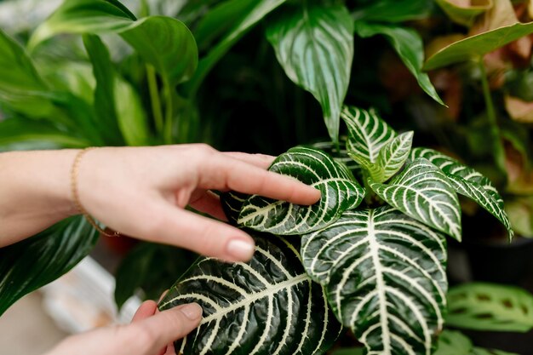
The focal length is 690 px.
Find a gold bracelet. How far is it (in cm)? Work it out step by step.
Pixel: (77, 194)
Edge pixels: (76, 155), (101, 234)
Size in pixels = √((101 - 76)² + (234 - 155)²) = 83 px
Actual size ≈ 5.7 cm
Distance from the camera = focal length · actual size / size in pixels = 690 · 5.7 / 83 = 47.4 cm
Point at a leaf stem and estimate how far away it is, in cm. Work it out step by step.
Pixel: (492, 121)
Edge pixels: (480, 57), (506, 179)
Size in pixels = √((506 - 480)² + (179 - 57)²) = 125 px
Actual size ≈ 12.4 cm
Distance from the camera = focal length · actual size / size in pixels = 690 · 12.4 / 125 = 68.4 cm
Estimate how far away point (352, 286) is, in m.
0.46
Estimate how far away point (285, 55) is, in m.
0.59
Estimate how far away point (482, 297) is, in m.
0.68
